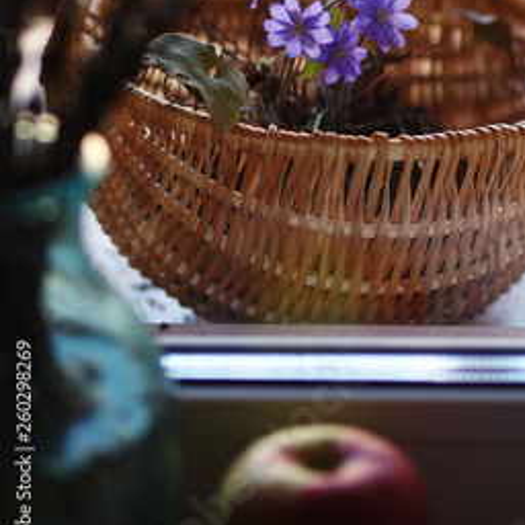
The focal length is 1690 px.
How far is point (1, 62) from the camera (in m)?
0.536
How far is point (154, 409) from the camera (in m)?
0.552
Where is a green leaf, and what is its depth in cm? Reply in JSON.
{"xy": [199, 74], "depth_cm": 70.8}
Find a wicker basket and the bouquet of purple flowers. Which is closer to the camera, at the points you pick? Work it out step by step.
Wicker basket: pixel (374, 183), depth ~ 69.6 cm
Bouquet of purple flowers: pixel (308, 58), depth ~ 79.5 cm
Comparison: 69.6 < 79.5
Answer: wicker basket
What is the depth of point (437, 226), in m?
0.709
